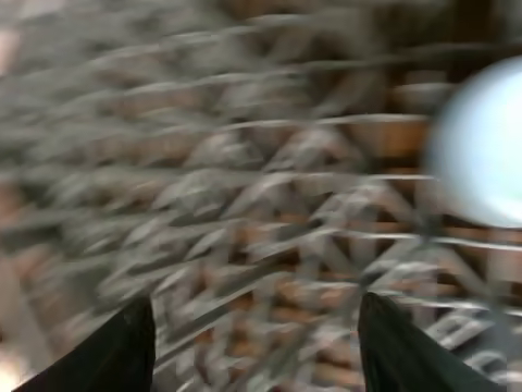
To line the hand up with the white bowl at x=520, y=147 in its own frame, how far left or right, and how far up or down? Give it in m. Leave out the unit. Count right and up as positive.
(+0.094, +0.034)
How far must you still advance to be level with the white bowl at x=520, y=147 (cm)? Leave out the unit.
5.1
